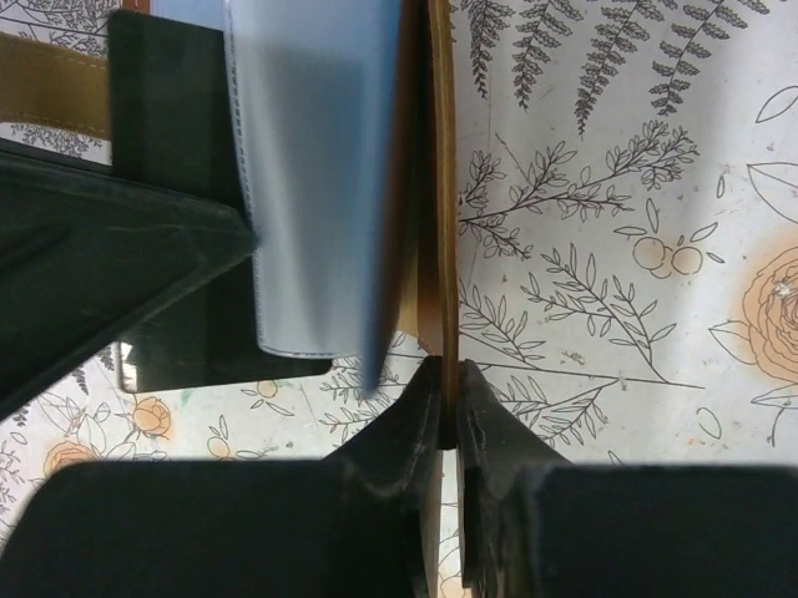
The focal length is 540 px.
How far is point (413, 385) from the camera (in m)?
0.118
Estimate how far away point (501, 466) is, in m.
0.076
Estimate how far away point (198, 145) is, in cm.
11.6
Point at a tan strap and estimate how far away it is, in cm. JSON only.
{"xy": [43, 84], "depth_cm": 12.4}
